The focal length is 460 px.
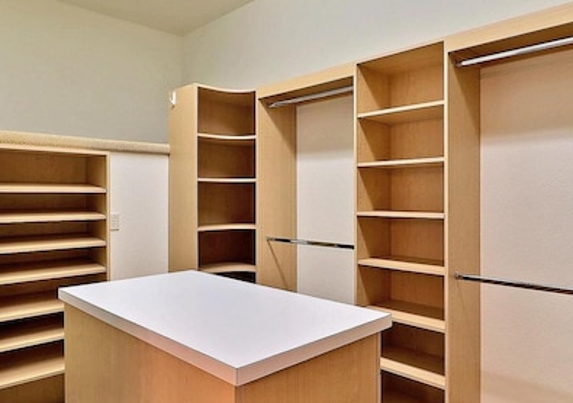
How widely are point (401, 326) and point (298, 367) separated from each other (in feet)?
5.64

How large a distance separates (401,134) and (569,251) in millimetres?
1121

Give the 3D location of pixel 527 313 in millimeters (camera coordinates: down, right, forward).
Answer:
(563, 1205, 2145)

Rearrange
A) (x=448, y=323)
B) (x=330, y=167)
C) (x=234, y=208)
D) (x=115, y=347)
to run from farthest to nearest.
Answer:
(x=234, y=208), (x=330, y=167), (x=448, y=323), (x=115, y=347)

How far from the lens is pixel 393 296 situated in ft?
8.92

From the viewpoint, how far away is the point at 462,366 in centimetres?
218

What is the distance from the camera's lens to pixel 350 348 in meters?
1.25

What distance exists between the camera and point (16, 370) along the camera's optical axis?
2592 mm

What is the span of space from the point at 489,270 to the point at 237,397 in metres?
1.71

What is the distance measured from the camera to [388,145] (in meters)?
2.72

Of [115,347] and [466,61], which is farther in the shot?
[466,61]

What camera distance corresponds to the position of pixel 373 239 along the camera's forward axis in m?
2.63

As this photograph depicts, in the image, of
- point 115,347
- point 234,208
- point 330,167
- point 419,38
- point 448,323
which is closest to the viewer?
point 115,347

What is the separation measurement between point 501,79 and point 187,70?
10.1 ft

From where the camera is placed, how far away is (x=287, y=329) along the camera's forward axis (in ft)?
4.10

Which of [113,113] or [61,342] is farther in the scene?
[113,113]

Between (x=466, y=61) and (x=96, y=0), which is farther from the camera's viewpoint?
(x=96, y=0)

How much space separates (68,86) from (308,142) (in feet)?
6.71

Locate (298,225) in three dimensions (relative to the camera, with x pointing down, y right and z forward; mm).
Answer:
(177, 94, 3304)

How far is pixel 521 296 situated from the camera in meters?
2.17

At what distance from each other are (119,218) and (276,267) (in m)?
1.08

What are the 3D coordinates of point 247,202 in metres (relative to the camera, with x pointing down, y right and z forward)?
(0.01, -0.30, 3.67)

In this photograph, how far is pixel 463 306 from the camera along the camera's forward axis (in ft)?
7.19
